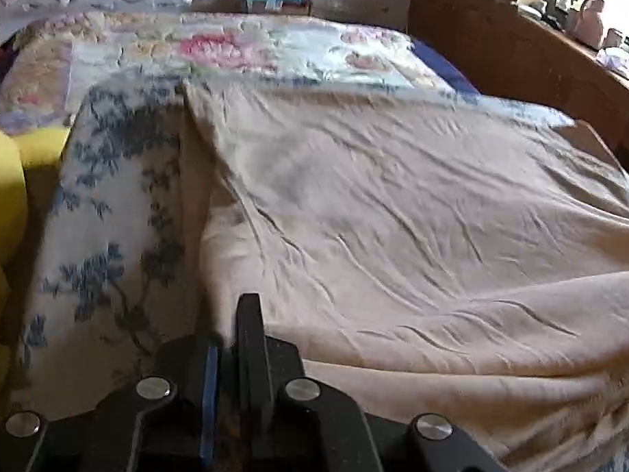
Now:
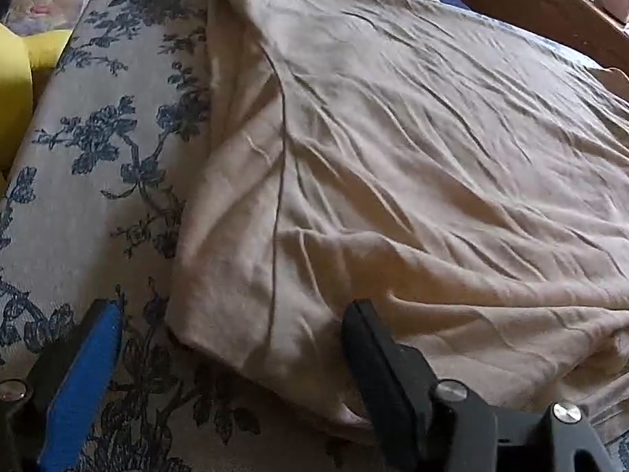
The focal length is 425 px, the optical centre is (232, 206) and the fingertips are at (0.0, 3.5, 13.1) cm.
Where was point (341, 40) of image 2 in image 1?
[300, 165]
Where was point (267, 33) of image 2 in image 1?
[233, 166]
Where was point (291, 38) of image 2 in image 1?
[255, 168]
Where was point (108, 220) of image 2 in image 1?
[109, 365]
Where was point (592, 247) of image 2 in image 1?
[539, 327]
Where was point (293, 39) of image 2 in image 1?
[257, 169]
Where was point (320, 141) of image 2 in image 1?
[280, 284]
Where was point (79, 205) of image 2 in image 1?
[84, 351]
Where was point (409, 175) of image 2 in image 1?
[359, 307]
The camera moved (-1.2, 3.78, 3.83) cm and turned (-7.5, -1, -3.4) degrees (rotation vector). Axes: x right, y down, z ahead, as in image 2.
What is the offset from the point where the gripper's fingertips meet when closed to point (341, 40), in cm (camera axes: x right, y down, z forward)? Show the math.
Match in image 1: (300, 165)
Lens distortion: too large to triangulate
Depth by eye: about 23.6 cm
Right of the camera: about 6.6 cm
Down from the camera: about -10.0 cm
From the fingertips = (right, down, depth) - fingertips = (6.6, -10.0, 23.6) - (0.0, 3.5, 13.1) = (6.6, -13.5, 10.5) cm
Is that point where the fingertips would close? no
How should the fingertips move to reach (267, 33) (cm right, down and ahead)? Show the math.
Match in image 1: (233, 166)
Lens distortion: too large to triangulate
Depth by eye: about 22.0 cm
Right of the camera: about 2.0 cm
Down from the camera: about -9.6 cm
From the fingertips = (right, down, depth) - fingertips = (2.0, -9.6, 22.0) - (0.0, 3.5, 13.1) = (2.0, -13.1, 8.9) cm
Is that point where the fingertips would close? no
